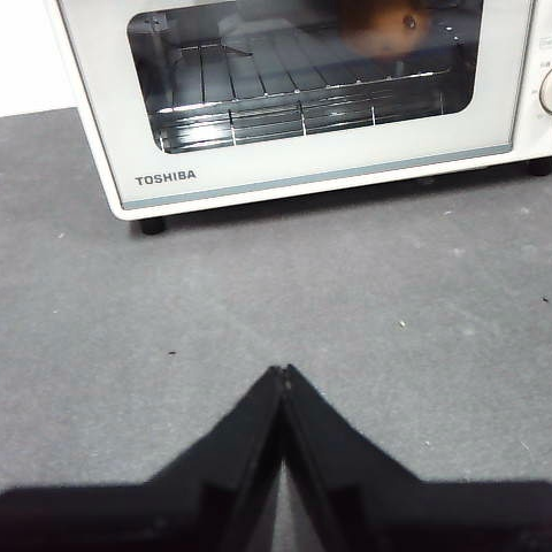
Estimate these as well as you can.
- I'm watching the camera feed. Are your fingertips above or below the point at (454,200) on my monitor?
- Below.
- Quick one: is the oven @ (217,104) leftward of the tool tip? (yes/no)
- Yes.
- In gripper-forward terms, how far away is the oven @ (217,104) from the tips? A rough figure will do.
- 26 cm.
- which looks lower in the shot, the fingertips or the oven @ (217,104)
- The fingertips.
